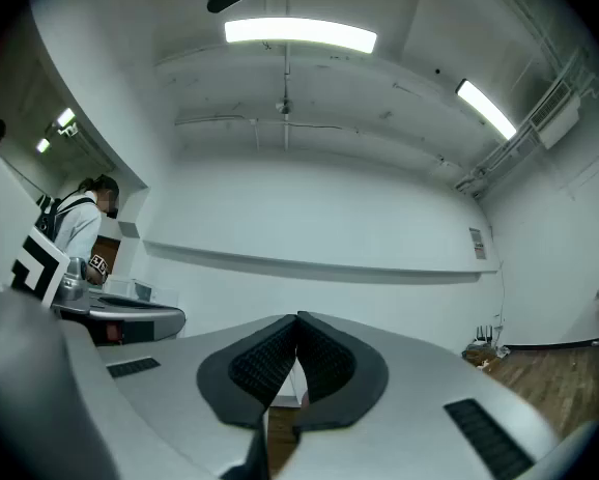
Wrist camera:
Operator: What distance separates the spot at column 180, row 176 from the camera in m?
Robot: around 1.75 m
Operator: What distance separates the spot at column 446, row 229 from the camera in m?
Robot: around 1.75 m
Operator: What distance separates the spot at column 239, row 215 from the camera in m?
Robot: around 1.62 m
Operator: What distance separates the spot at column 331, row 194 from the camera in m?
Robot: around 1.79 m
